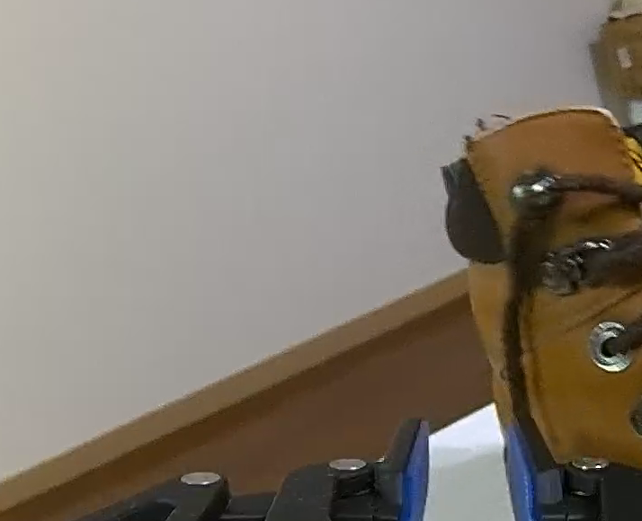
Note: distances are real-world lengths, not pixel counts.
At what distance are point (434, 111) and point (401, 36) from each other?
241 millimetres

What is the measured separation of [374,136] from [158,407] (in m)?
0.94

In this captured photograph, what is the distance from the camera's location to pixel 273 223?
1.79 meters

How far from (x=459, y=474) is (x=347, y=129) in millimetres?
1537

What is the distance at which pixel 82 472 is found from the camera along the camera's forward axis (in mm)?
1713

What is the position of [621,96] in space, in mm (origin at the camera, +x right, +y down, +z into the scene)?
(929, -526, 1937)

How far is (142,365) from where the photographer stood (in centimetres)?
174.1

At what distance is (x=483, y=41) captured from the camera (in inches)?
74.00

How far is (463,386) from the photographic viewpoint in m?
1.57

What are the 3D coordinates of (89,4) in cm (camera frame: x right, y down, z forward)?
(-58.0, -60.0, 148.2)

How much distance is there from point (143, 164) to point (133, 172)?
30 millimetres

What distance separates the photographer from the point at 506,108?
6.422ft

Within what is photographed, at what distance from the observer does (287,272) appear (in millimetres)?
1833

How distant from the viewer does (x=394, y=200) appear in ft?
6.24

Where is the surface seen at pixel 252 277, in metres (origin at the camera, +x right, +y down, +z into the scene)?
(-0.184, 0.043, 1.799)

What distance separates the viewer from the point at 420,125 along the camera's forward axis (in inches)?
73.79

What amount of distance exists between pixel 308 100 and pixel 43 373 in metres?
0.99

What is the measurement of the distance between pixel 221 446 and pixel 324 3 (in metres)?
1.16
